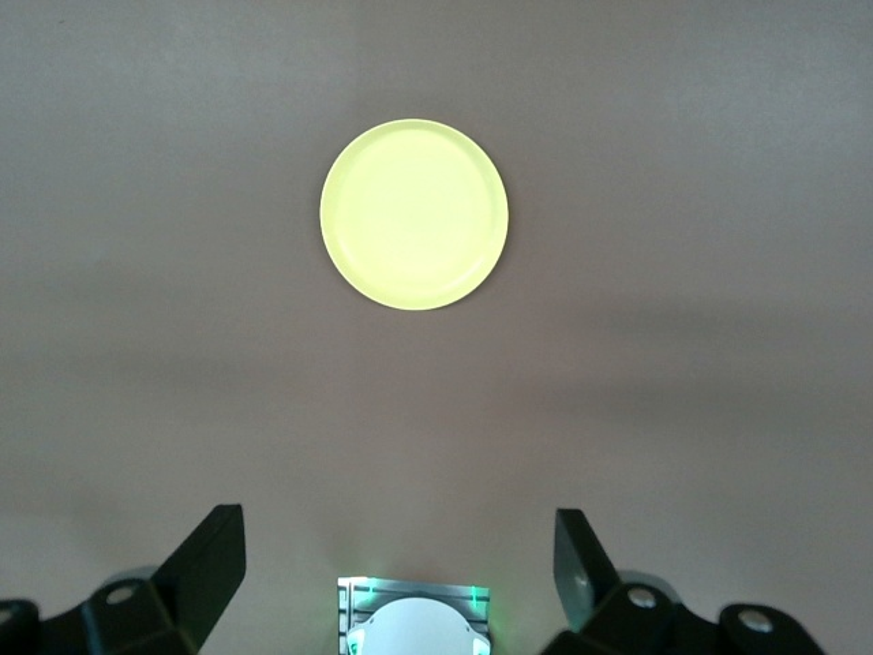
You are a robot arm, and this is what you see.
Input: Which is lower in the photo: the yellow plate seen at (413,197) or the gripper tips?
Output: The gripper tips.
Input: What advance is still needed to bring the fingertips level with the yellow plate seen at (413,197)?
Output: Approximately 38.2 centimeters.
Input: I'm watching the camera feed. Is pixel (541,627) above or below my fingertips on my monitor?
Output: Below.
